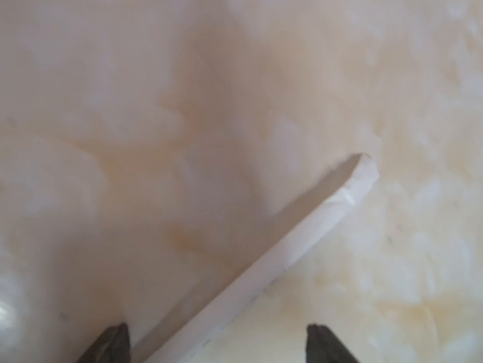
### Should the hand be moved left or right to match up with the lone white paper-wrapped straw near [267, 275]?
right

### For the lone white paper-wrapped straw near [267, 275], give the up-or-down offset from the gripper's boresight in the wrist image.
up by 6 millimeters

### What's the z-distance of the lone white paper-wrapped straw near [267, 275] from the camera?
112 millimeters

